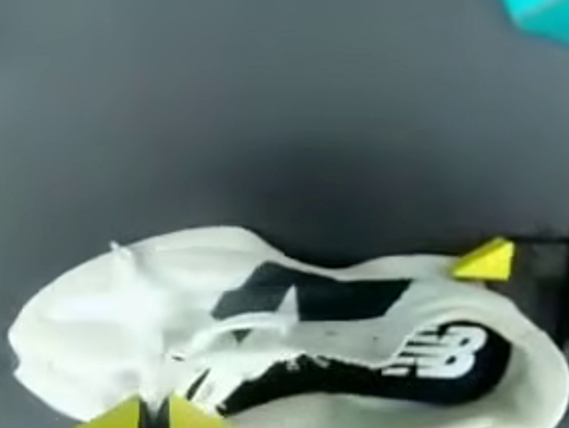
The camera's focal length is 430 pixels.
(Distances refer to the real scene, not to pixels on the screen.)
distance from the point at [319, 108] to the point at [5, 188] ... 19.6 cm
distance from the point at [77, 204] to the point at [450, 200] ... 23.0 cm
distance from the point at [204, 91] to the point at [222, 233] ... 8.0 cm
